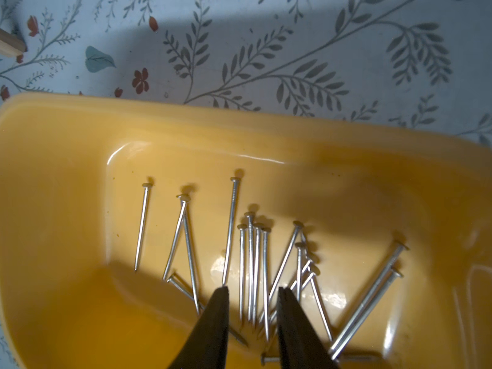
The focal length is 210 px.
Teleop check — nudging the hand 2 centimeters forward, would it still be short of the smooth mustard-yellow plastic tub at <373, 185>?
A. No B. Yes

B

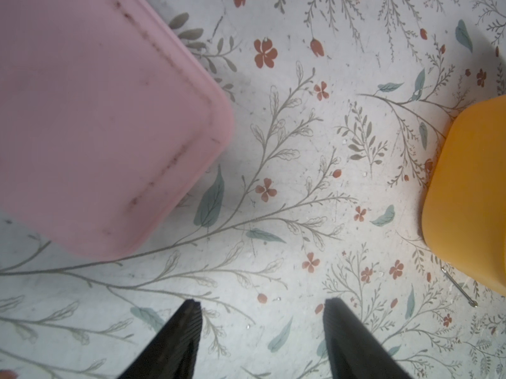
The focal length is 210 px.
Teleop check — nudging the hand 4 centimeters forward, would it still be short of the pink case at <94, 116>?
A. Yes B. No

B

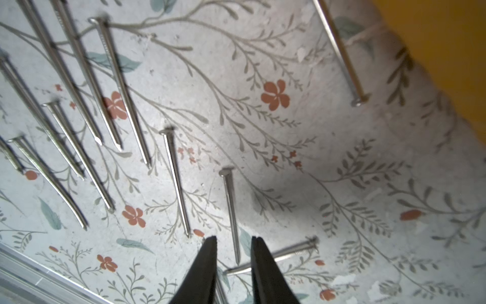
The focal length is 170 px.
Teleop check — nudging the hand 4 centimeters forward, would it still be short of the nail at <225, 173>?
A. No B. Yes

A

